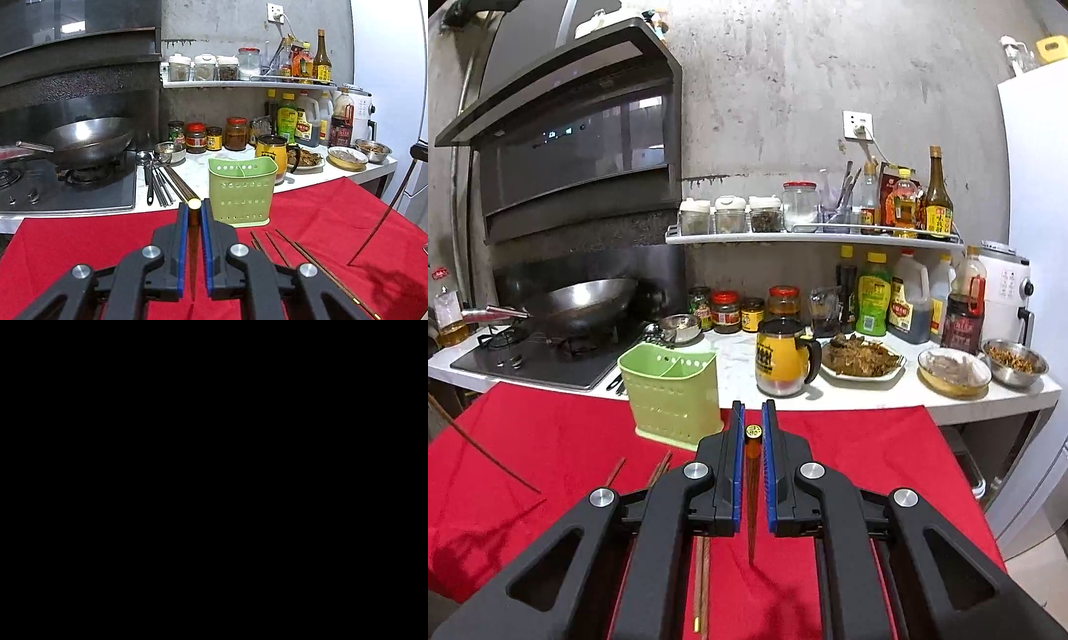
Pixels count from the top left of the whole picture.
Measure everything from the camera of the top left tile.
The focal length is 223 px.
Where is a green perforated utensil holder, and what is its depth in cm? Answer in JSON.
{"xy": [241, 190], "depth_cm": 42.3}
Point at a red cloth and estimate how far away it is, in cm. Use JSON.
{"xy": [84, 244], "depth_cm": 39.5}
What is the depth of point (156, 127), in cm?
88.7
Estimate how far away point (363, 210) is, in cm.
45.0
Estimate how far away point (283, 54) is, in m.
0.800
